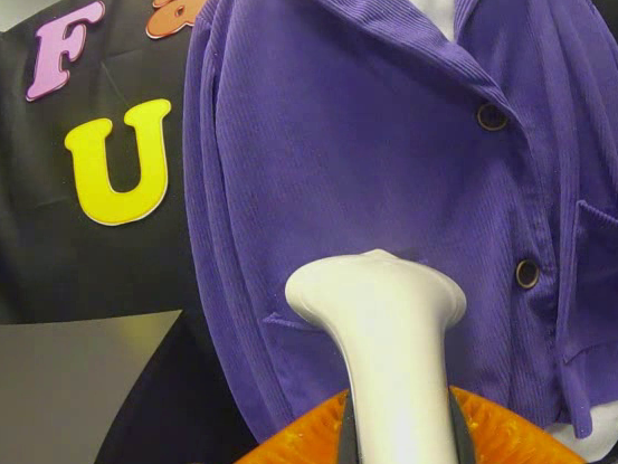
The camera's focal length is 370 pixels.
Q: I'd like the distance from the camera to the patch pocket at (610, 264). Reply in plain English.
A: Close to 19.6 centimetres.
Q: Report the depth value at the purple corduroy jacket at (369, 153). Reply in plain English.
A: 23.5 centimetres from the camera.
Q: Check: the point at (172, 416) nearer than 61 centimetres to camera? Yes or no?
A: yes
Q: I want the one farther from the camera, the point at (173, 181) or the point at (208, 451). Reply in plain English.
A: The point at (173, 181) is farther.
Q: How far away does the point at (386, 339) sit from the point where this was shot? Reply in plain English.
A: 13.6 centimetres.
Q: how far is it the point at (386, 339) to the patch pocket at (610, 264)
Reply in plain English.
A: Looks like 19.5 centimetres.
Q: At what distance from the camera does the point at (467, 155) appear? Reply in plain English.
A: The point at (467, 155) sits about 22.5 centimetres away.
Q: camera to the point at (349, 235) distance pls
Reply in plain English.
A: Roughly 24.2 centimetres from the viewpoint.
